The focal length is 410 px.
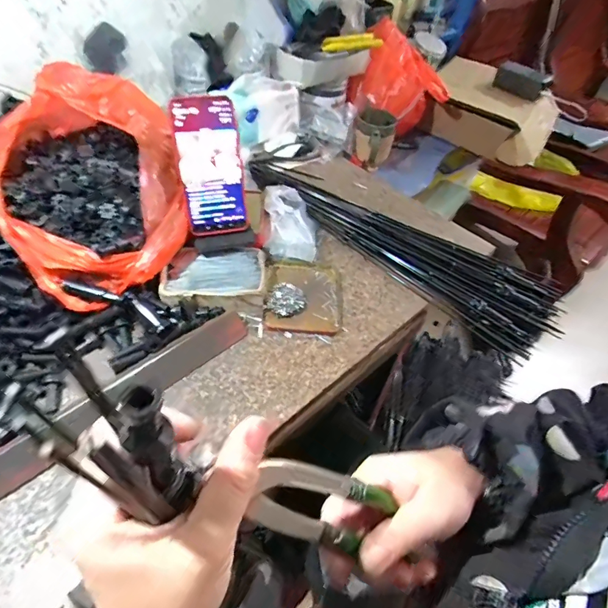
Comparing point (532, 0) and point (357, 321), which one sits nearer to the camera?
point (357, 321)

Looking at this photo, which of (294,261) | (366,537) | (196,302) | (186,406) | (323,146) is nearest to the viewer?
(366,537)

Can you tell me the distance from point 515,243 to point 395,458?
151.0 cm

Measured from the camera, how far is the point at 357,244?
640 mm

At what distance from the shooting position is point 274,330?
0.520m

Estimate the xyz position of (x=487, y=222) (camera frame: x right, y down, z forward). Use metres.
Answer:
(0.680, -0.303, 1.507)

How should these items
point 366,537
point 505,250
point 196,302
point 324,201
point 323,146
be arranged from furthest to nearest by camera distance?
point 505,250 → point 323,146 → point 324,201 → point 196,302 → point 366,537

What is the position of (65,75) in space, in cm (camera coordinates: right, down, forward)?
(-30.2, -29.0, 51.1)

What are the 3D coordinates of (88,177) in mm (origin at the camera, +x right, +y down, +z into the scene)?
(-271, -158, 508)

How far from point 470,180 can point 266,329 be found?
1374 mm

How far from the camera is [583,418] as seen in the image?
1.072 feet

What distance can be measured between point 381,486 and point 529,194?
157.7cm

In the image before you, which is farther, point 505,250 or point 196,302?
point 505,250

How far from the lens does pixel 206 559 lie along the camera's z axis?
0.542ft

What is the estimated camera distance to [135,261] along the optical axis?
1.590ft

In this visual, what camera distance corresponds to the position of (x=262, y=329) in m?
0.519

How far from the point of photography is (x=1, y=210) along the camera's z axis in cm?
45.0

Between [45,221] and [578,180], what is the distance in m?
1.299

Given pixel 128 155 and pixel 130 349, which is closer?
pixel 130 349

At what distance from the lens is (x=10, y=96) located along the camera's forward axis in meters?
0.636

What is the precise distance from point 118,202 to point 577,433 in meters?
0.529

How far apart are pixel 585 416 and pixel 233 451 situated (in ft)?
0.988

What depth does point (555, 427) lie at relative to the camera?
1.000 ft
